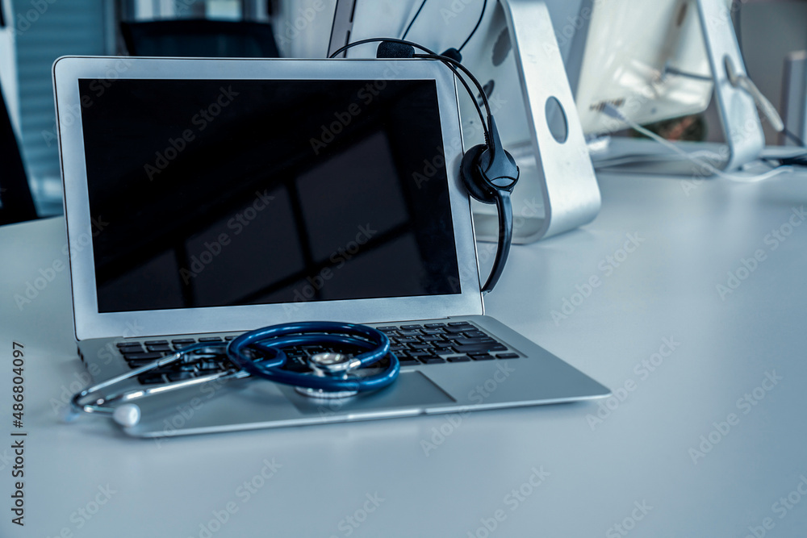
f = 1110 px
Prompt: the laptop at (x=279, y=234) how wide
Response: 31.0 centimetres

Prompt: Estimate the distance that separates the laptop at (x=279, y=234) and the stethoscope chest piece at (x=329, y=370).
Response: I get 19.7 centimetres.

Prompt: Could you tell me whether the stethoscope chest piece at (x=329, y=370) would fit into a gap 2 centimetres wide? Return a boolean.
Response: False

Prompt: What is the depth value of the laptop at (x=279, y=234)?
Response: I'd estimate 87.0 centimetres.

